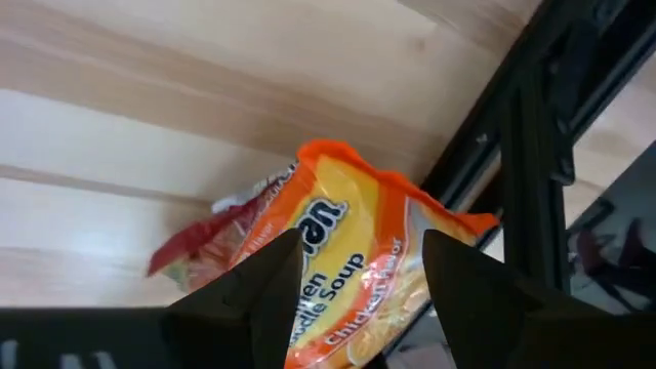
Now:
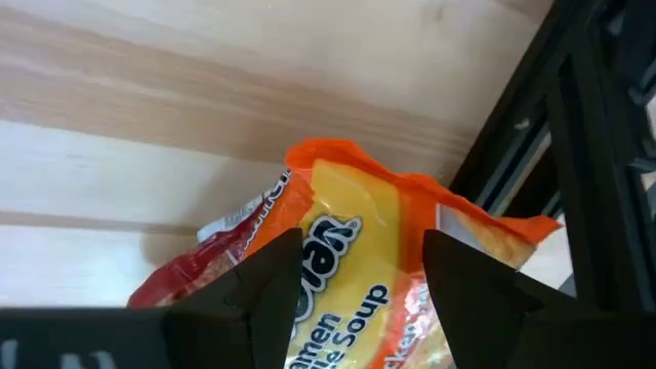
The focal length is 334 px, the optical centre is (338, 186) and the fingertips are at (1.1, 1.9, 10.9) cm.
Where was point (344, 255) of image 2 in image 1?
[333, 230]
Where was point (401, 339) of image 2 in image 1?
[370, 298]
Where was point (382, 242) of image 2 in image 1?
[363, 222]
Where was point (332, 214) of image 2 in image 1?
[327, 198]
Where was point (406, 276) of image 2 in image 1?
[379, 248]
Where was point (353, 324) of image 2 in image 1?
[335, 283]
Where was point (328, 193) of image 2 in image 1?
[326, 181]
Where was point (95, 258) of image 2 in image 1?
[116, 219]
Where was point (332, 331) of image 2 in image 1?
[319, 287]
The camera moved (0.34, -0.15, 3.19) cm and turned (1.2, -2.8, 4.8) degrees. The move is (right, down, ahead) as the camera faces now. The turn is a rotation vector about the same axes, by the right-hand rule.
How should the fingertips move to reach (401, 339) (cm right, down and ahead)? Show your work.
Match in image 1: (370, 298)
Lens distortion: small
Corrected for the turn = (370, 298) rotated by (-1.2, 2.8, -4.8) degrees = (397, 303)
Parallax in y = 303 - 339 = -36 px
Pixels from centre = 303 - 186 = 117 px
Depth = (focal length * move down - pixels from centre * move ahead) / parallax = (334 * (-0.15) - 117 * 3.19) / (-36) = (-50.1 - 373.23) / (-36) = -423.33 / (-36) = 11.8 cm
Right of the camera = (x - centre x) * depth / focal length = (401 - 338) * 11.8 / 334 = 2.2 cm
Down from the camera = (y - centre y) * depth / focal length = (339 - 186) * 11.8 / 334 = 5.4 cm
Offset = (right, down, depth) - fingertips = (2.2, 5.4, 11.8) - (1.1, 1.9, 10.9) = (1.1, 3.5, 0.9) cm
Between the fingers? no
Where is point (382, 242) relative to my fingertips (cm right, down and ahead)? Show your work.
Match in image 1: (363, 222)
Lens distortion: small
Corrected for the turn = (363, 222) rotated by (-1.2, 2.8, -4.8) degrees = (383, 226)
Parallax in y = 226 - 242 = -16 px
Pixels from centre = 226 - 186 = 40 px
Depth = (focal length * move down - pixels from centre * move ahead) / parallax = (334 * (-0.15) - 40 * 3.19) / (-16) = (-50.1 - 127.6) / (-16) = -177.7 / (-16) = 11.1 cm
Right of the camera = (x - centre x) * depth / focal length = (382 - 338) * 11.1 / 334 = 1.5 cm
Down from the camera = (y - centre y) * depth / focal length = (242 - 186) * 11.1 / 334 = 1.9 cm
Offset = (right, down, depth) - fingertips = (1.5, 1.9, 11.1) - (1.1, 1.9, 10.9) = (0.4, 0.0, 0.2) cm
Between the fingers? yes
